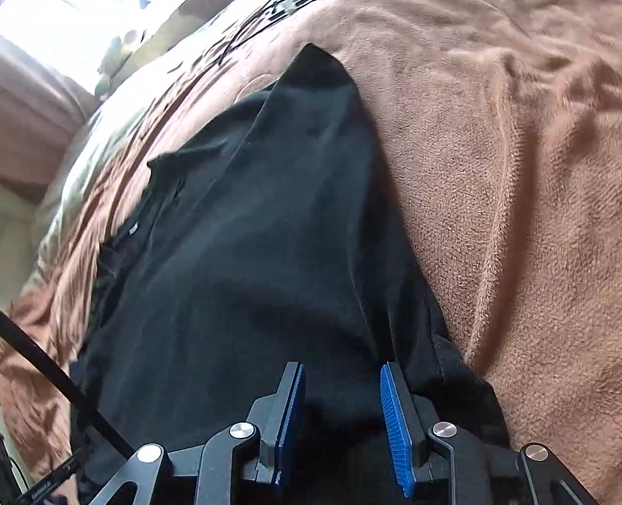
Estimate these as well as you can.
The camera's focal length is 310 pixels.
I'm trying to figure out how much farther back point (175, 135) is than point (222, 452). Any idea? Approximately 30.9 cm
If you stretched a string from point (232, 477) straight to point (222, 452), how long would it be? Approximately 1.0 cm
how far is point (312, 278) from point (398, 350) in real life Approximately 6.2 cm
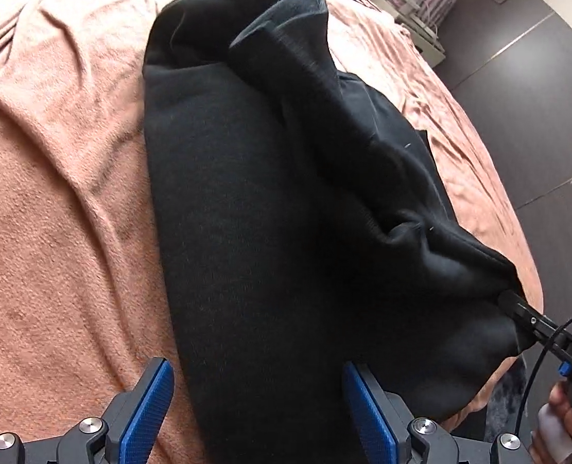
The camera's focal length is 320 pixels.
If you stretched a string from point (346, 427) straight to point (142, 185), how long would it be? Approximately 15.6 cm
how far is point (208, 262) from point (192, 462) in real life Approximately 9.3 cm
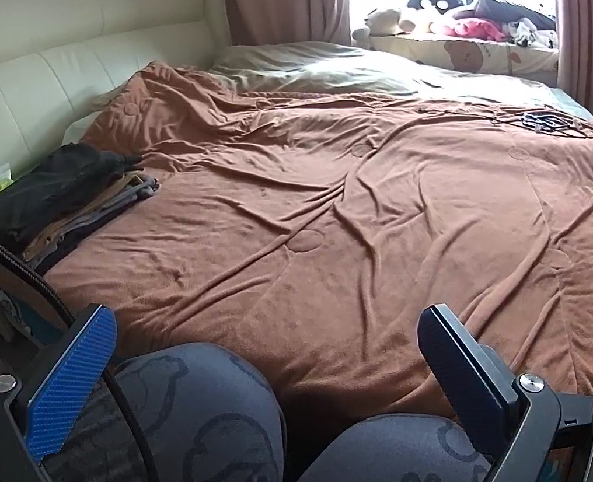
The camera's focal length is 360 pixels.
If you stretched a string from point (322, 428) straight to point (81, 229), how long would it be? Approximately 39.7 cm
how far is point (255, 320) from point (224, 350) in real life Approximately 4.3 cm
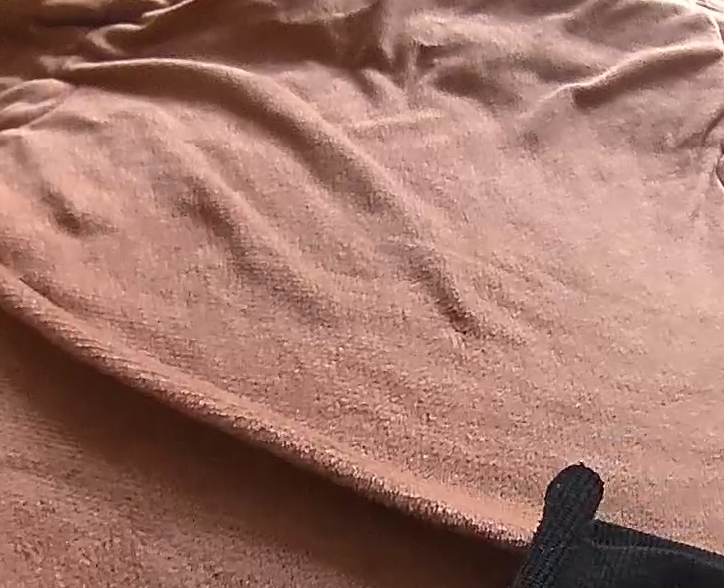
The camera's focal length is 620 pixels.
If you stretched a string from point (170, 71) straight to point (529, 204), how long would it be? Approximately 19.0 cm
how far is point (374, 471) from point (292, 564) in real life Approximately 2.9 cm
